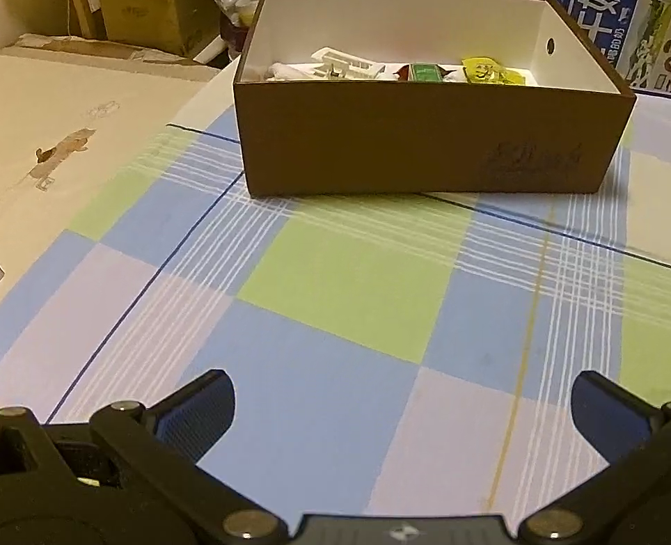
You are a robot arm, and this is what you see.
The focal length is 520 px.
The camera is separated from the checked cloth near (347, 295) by 39.4 cm.
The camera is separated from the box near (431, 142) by 41.6 cm.
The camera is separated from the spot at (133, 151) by 95.7 cm.
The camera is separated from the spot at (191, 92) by 108.6 cm.
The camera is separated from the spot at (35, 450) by 7.4 cm.
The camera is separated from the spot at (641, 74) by 57.1 cm.
